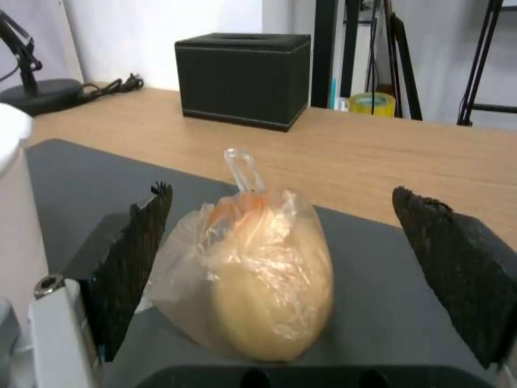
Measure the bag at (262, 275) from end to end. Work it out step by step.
Real size ~ 10.5 cm
Endpoints: (180, 220), (327, 318)
Size in pixels = sqrt((327 - 180)**2 + (318 - 220)**2) = 177 px
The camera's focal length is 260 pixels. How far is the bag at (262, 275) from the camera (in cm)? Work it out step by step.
Depth = focal length * real size / size in pixels = 260 * 10.5 / 177 = 15.4 cm
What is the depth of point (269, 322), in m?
0.14
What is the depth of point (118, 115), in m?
0.50
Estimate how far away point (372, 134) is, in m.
0.39
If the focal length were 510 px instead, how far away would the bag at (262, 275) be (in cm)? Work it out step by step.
Depth = focal length * real size / size in pixels = 510 * 10.5 / 177 = 30.3 cm
